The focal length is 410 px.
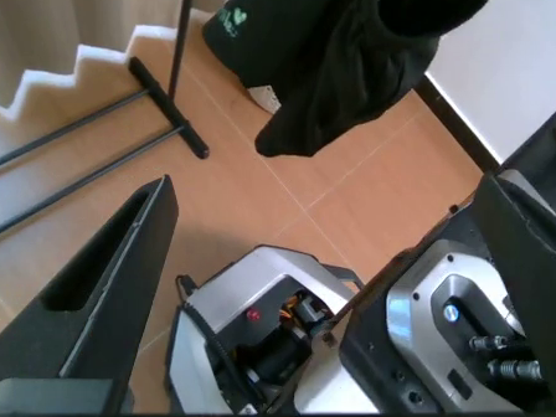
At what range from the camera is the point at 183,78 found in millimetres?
1430

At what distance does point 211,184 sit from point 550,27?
123.4 cm

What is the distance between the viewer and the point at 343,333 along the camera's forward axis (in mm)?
362

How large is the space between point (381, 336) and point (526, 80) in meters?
1.466

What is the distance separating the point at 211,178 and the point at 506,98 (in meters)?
1.154

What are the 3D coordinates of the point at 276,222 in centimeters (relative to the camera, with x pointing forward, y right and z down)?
(139.7, -0.3, 4.7)

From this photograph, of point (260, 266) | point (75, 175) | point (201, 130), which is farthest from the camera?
point (201, 130)

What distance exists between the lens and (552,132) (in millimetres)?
499

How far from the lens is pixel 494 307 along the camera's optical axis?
1.273ft

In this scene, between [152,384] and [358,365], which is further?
[152,384]

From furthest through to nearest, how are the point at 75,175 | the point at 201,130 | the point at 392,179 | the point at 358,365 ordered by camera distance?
the point at 392,179 → the point at 201,130 → the point at 75,175 → the point at 358,365

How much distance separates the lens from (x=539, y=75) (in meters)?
1.385

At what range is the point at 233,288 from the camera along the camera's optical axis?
3.291 ft

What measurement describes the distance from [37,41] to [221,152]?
0.593 meters

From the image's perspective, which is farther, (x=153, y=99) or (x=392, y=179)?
(x=392, y=179)

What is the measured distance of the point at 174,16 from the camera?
4.541ft

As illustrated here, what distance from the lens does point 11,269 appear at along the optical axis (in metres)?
1.104

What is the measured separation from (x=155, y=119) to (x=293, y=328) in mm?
800

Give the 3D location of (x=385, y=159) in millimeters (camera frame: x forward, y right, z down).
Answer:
(1638, 439, -201)

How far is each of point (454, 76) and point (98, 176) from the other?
1.392 metres

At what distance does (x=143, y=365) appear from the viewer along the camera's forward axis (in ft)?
3.715

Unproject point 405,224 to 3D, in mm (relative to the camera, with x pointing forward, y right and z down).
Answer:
(1580, 503, 60)
